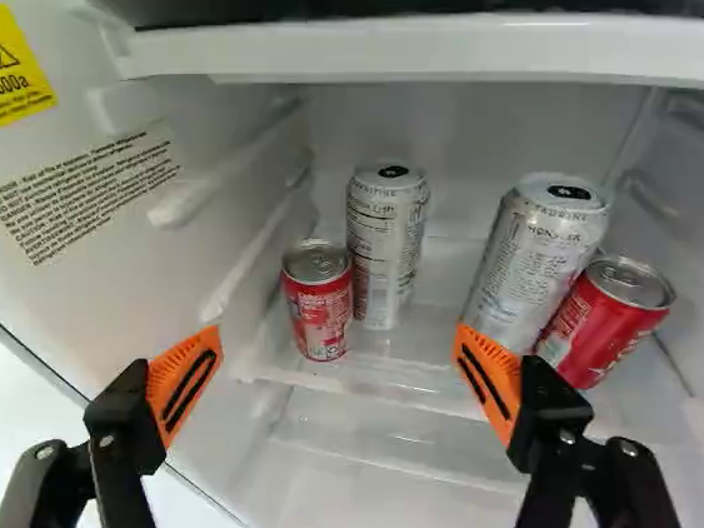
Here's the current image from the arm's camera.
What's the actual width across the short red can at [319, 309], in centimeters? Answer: 5.1 centimeters or so.
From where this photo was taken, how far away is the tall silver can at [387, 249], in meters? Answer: About 0.236 meters.
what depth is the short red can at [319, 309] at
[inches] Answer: It's roughly 9.2 inches from the lens.
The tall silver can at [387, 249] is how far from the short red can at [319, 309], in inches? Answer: Approximately 2.8 inches.
